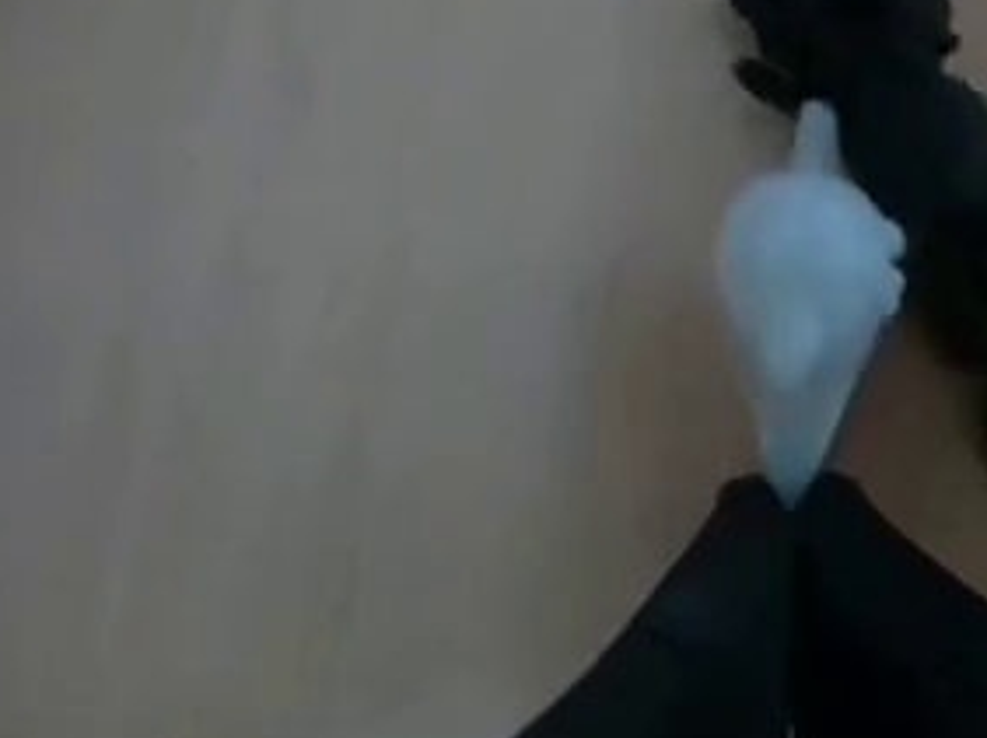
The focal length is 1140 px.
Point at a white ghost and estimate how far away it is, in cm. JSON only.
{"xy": [813, 243], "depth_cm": 9.7}
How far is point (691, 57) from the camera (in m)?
0.11
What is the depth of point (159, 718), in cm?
11.2
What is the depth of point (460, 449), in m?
0.11
